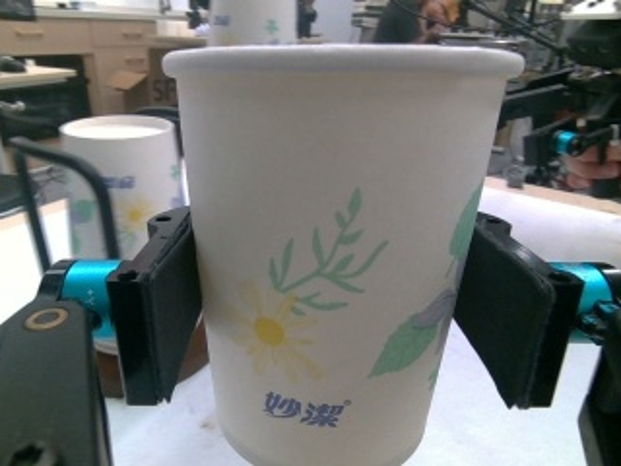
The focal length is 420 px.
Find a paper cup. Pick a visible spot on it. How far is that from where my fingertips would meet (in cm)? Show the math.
Where the fingertips would meet: pixel (323, 256), depth ≈ 11.2 cm
Paper cup: pixel (247, 22), depth ≈ 24.8 cm
Forward = object depth - fingertip depth = 24.8 - 11.2 = 13.6 cm
Right of the fingertips ≈ -3.2 cm
Down from the fingertips ≈ -13.0 cm
Straight-line distance = sqrt(forward^2 + right^2 + down^2) = sqrt(13.6^2 + (-3.2)^2 + (-13.0)^2) = 19.1 cm
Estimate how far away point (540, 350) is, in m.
0.068
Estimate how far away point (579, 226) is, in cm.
45.8
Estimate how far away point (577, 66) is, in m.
0.341
